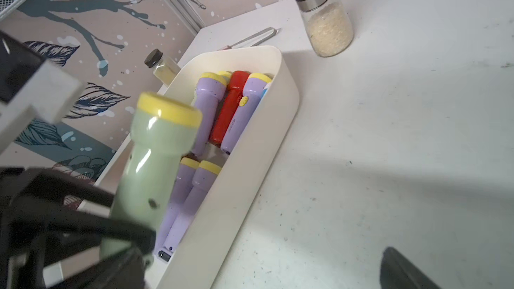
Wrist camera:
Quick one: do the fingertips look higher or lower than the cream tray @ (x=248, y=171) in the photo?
lower
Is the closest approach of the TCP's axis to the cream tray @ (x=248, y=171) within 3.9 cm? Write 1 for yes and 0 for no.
0
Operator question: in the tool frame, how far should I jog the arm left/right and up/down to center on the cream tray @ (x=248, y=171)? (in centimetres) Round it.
2 to the left; 8 down
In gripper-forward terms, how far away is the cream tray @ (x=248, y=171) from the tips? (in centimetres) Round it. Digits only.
15
